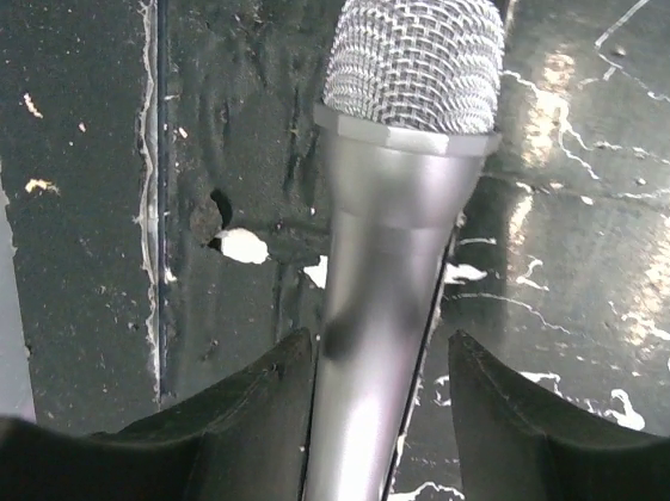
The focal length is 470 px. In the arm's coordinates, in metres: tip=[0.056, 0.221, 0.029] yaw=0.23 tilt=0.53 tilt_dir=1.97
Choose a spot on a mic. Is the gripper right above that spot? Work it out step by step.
Mic: at (404, 116)
Where the gripper would land: (378, 341)
Error right in the picture ≈ 0.008 m
Error up in the picture ≈ 0.068 m
Picture right, in the arm's axes = (cos(yaw), sin(yaw)) = (cos(0.23), sin(0.23)) = (0.974, 0.228)
Picture up, in the arm's axes = (-sin(yaw), cos(yaw)) = (-0.228, 0.974)
Move = error right × picture right + error up × picture up = 0.008 × (0.974, 0.228) + 0.068 × (-0.228, 0.974) = (-0.008, 0.068) m
Goal = tip + move = (0.056, 0.221) + (-0.008, 0.068) = (0.048, 0.289) m
Distance to move = √((-0.008)² + 0.068²) = 0.068 m
Lined up (within 0.02 m)? 0.068 ≥ 0.02, so no
